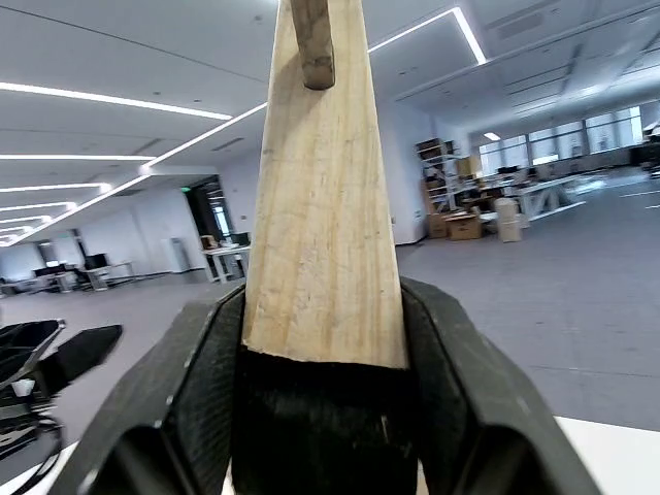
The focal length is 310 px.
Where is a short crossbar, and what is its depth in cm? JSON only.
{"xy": [312, 42], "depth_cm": 10.3}
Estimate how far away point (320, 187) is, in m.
0.095
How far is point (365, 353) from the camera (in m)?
0.074
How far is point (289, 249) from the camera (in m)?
0.087
